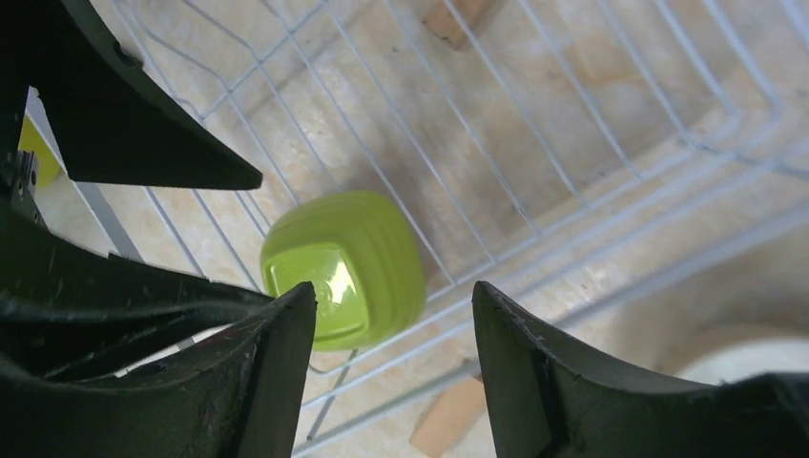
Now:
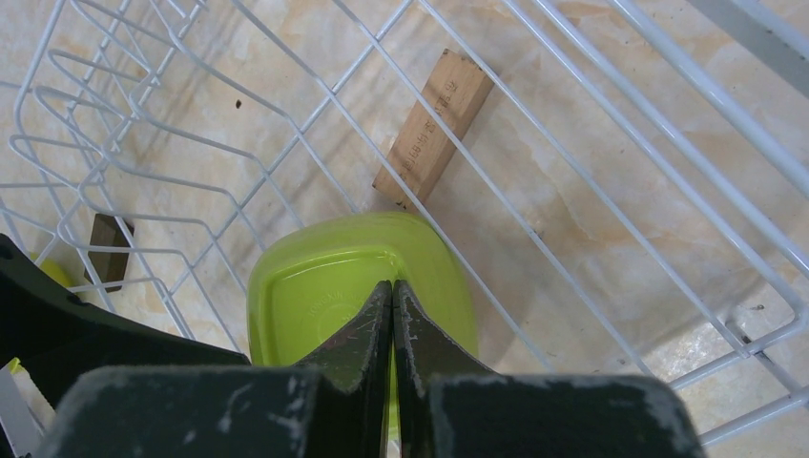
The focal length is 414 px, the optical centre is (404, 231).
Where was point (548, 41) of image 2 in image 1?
out of view
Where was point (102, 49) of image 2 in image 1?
out of view
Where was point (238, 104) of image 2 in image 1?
out of view
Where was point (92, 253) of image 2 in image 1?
hidden
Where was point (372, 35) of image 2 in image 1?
out of view
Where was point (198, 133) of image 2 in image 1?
out of view
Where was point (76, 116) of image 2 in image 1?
out of view
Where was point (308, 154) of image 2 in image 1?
out of view
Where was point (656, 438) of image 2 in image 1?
on the gripper
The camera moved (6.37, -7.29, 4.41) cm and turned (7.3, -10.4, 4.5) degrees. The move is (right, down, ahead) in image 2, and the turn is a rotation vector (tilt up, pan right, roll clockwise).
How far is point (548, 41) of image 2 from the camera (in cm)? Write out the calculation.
In image 1: out of view, so can't triangulate
Estimated depth: about 18.0 cm
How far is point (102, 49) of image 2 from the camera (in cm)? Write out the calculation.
In image 1: out of view, so can't triangulate
Estimated depth: about 32.4 cm
